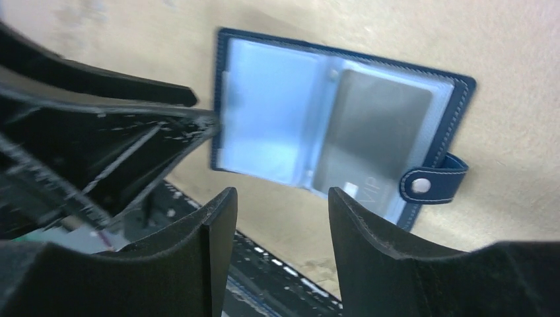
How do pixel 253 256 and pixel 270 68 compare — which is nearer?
pixel 270 68

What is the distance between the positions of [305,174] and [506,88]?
12.5cm

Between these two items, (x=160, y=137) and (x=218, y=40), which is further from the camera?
(x=218, y=40)

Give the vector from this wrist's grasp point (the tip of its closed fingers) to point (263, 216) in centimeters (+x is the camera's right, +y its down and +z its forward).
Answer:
(-1.8, 3.3, 10.8)

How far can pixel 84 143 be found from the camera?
13.6cm

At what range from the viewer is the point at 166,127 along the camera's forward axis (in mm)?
156

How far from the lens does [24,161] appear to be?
0.383 ft

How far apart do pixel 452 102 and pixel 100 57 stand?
346 mm

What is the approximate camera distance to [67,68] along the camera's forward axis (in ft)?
0.535

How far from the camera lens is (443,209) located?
0.583 feet

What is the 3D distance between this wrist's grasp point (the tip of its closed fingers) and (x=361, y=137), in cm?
6.6

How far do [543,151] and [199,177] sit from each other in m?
0.261

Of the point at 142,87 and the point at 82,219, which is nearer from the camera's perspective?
the point at 82,219

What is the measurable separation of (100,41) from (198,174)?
18.3 cm

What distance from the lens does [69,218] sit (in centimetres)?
14.1

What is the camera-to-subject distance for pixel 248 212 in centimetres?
26.6

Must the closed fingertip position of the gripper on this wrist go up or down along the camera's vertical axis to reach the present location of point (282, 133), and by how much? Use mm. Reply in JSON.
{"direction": "up", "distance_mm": 36}

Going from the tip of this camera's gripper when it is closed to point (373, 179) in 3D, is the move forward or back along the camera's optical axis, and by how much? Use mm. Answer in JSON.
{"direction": "forward", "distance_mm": 35}

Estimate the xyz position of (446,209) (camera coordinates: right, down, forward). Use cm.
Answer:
(10.0, 2.8, 17.7)

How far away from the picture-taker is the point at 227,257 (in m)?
0.122

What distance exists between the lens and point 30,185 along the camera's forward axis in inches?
4.98

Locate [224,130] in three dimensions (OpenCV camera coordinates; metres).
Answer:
(-0.043, -0.023, 0.204)

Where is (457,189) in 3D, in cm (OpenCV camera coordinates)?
(10.3, 1.5, 17.0)

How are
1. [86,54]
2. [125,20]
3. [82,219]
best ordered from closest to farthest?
[82,219] → [125,20] → [86,54]

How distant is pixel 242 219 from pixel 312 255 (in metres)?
0.075

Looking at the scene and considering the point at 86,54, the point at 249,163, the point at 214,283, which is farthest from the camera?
the point at 86,54

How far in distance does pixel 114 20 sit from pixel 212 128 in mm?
207
